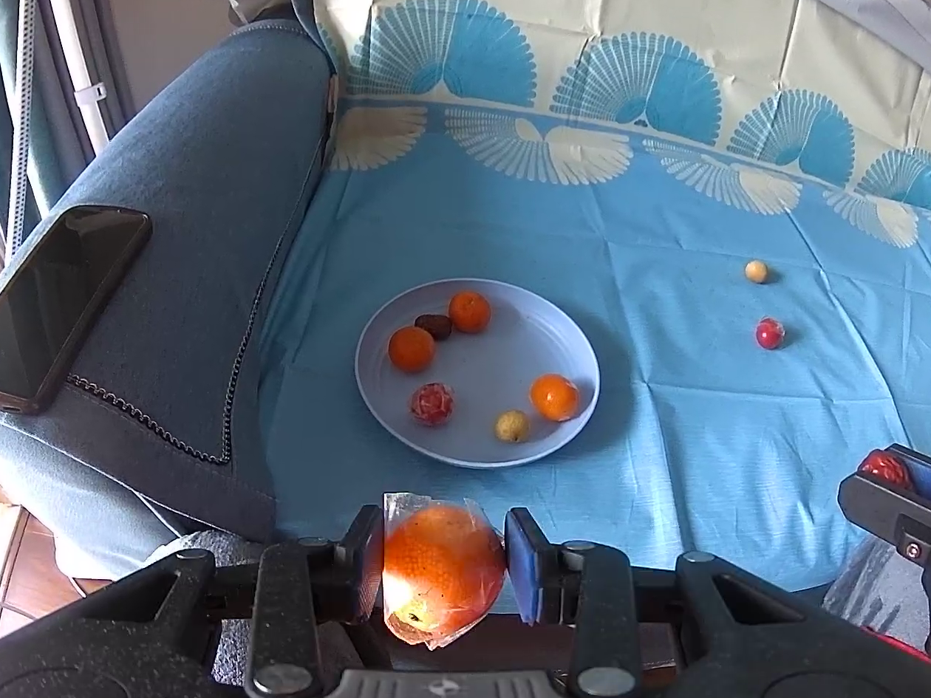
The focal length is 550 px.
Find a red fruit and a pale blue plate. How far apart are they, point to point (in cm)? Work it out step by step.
Red fruit: at (880, 464), depth ≈ 14.0 cm
Pale blue plate: at (490, 368), depth ≈ 46.7 cm
Gap in the image plane ≈ 11.5 cm
Depth gap = 46.7 − 14.0 = 32.7 cm
Straight-line distance = √(gap in the image plane² + depth gap²) = √(11.5² + 32.7²) = 34.7 cm
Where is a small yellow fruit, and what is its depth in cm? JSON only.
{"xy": [510, 428], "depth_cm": 40.9}
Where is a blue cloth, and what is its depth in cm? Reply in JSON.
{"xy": [716, 445], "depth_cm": 43.3}
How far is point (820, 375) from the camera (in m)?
0.491
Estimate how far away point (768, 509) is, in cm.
39.6
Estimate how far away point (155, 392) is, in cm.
29.4
